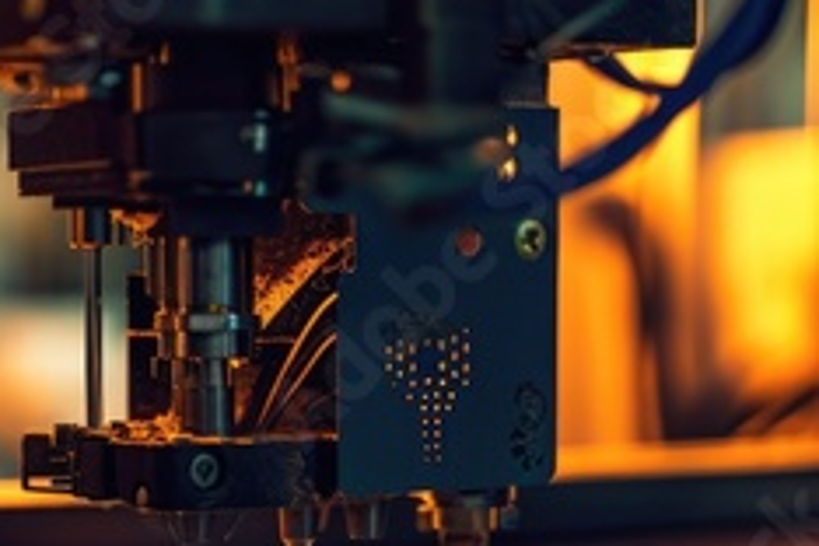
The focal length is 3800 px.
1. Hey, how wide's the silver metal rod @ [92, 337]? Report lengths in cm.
0.5 cm
